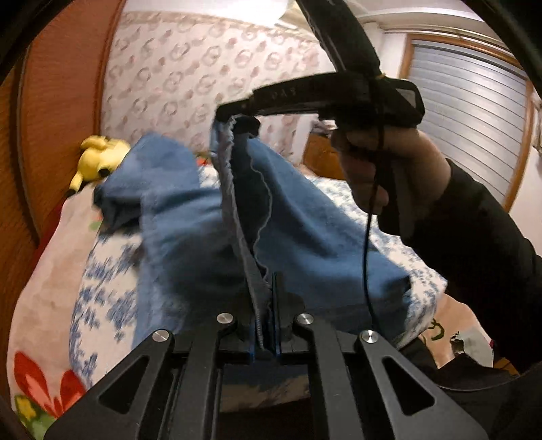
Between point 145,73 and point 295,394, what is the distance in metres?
2.266

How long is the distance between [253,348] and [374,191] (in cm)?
13.3

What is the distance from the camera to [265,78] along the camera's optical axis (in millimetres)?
1727

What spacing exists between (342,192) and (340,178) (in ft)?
4.711

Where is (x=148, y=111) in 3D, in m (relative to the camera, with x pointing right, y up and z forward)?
(-1.110, 1.102, 1.541)

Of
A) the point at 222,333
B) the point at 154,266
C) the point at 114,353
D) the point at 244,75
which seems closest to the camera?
the point at 222,333

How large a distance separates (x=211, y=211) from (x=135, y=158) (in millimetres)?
230

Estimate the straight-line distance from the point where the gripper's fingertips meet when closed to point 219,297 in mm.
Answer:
74

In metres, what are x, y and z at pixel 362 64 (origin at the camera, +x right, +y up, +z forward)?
(0.058, 0.098, 0.086)

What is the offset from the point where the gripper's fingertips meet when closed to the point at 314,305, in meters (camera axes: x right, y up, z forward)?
(0.045, -0.036, 0.048)

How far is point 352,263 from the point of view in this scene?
232 millimetres

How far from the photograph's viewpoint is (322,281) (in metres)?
0.203

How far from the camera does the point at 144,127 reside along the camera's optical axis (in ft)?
5.293

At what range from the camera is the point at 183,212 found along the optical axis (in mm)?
248

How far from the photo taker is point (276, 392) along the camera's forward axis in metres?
0.150

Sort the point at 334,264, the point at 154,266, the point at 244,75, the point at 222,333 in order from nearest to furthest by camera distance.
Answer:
the point at 222,333 → the point at 154,266 → the point at 334,264 → the point at 244,75

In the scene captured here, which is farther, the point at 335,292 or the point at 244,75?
the point at 244,75

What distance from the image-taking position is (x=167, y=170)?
0.325 m

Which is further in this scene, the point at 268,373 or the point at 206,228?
the point at 206,228

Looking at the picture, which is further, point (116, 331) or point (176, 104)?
point (176, 104)

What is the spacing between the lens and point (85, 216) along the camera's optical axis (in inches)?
20.76

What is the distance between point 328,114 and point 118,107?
2.193 metres

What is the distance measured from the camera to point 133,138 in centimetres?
162.8

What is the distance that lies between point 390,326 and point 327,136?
2168 mm

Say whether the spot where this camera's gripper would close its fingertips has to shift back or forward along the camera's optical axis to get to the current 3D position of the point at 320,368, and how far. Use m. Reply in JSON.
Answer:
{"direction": "back", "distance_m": 0.080}

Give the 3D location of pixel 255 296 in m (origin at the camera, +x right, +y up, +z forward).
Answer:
(-0.005, -0.030, 0.089)

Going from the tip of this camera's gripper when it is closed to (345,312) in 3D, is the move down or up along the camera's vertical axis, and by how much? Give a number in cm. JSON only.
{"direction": "down", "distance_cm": 4.7}
